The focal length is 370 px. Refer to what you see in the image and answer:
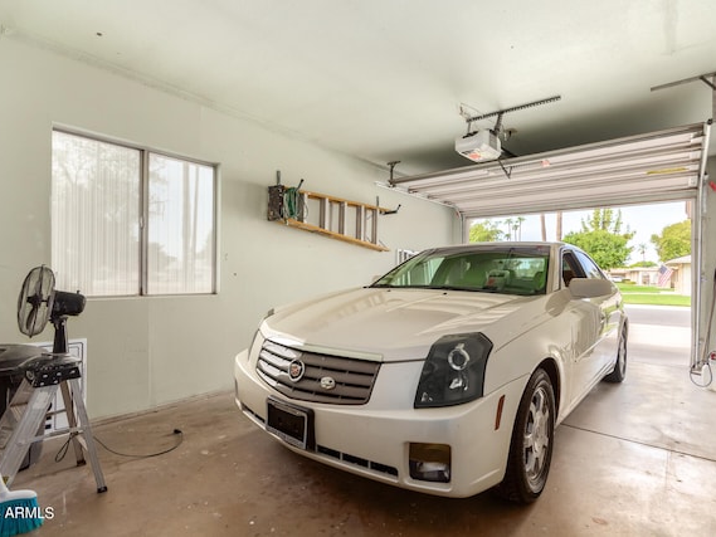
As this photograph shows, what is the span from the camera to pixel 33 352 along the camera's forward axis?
84.5 inches

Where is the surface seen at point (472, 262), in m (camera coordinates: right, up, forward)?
(0.85, 0.05, 2.73)

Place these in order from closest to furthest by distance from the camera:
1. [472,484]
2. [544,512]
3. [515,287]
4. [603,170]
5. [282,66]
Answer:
[472,484], [544,512], [515,287], [282,66], [603,170]

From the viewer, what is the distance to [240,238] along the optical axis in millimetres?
3844

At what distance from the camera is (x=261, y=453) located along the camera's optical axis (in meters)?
2.32

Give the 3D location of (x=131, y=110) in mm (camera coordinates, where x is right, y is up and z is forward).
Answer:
(-1829, 1284, 3068)

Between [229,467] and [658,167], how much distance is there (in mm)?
5008

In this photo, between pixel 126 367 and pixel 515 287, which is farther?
pixel 126 367

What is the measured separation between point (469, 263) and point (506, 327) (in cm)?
114

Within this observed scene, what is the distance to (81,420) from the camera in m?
1.90

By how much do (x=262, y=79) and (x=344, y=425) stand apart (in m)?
2.81

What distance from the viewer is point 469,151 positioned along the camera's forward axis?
372cm

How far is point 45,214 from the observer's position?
2.69 m

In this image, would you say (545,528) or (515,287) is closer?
(545,528)

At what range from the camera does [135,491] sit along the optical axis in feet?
6.40

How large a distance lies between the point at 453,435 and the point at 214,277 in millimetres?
2987

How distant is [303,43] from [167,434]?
2.89m

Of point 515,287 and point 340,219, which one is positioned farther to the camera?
point 340,219

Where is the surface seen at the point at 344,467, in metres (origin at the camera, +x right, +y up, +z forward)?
(-0.06, -0.82, 1.53)

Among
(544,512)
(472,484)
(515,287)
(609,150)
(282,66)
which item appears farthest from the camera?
(609,150)

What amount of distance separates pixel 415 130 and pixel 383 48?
159 centimetres

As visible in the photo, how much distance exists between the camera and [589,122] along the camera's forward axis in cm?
376

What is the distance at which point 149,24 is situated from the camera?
2.43 meters
